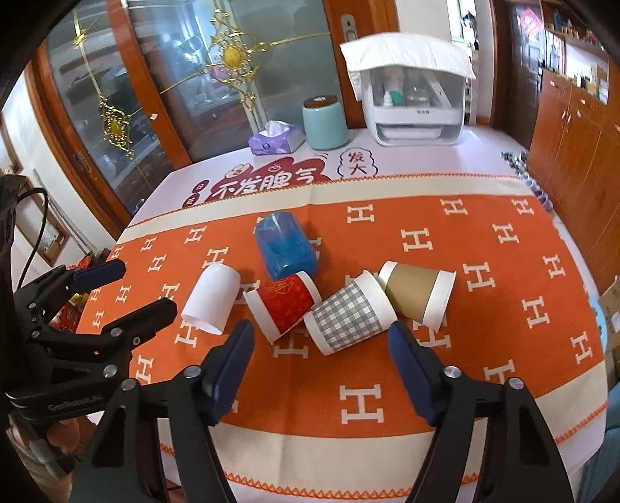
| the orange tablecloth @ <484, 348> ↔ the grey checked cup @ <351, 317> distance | 18.4 cm |
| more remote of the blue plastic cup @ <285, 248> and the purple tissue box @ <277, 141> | the purple tissue box |
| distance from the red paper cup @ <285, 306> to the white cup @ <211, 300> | 11.3 cm |
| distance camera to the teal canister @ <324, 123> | 52.9 cm |
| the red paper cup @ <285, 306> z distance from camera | 26.6 cm |
